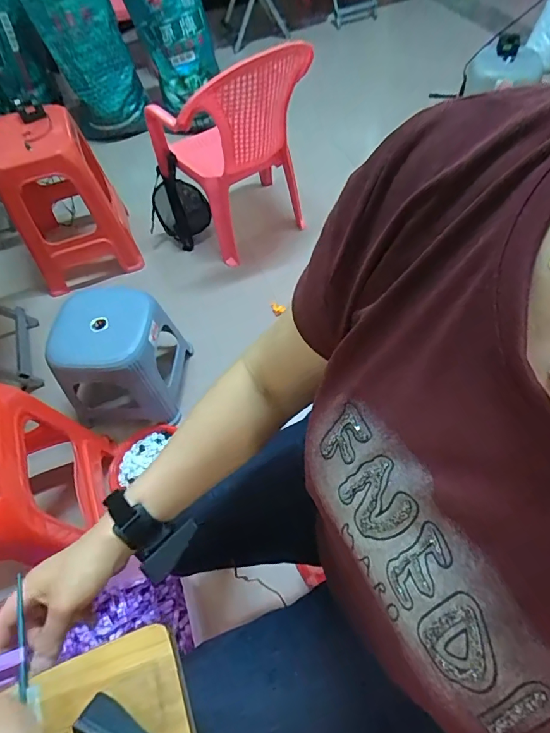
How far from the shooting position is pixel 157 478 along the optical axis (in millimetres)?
430

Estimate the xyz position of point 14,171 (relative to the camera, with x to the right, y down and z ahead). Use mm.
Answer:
(-782, -584, 1292)

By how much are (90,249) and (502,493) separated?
158.6 centimetres

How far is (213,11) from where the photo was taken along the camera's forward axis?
2.131 meters

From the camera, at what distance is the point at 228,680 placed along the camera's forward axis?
1.532 ft

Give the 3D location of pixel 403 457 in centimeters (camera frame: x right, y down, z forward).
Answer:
(7.1, 5.1, 23.9)

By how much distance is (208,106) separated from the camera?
3.574 feet

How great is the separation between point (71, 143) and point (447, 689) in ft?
5.253

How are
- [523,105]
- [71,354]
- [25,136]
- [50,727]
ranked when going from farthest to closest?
[25,136]
[71,354]
[50,727]
[523,105]

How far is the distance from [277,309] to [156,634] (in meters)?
1.175

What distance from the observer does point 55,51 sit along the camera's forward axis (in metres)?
2.058

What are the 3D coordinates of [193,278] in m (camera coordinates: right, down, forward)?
(-0.285, -0.309, 1.509)

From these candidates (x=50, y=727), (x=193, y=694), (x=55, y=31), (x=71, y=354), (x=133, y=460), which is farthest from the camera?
(x=55, y=31)

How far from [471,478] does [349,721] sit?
1.146ft

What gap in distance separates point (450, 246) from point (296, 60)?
3.797 ft

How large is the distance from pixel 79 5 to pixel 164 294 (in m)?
1.227

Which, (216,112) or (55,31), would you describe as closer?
(216,112)

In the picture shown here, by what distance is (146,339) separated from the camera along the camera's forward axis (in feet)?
3.589

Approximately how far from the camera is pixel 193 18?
167.9 centimetres

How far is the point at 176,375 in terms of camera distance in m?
1.283

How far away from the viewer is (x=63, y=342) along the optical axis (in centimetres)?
105.3

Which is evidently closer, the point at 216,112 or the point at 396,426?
the point at 396,426

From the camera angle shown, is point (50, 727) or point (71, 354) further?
point (71, 354)
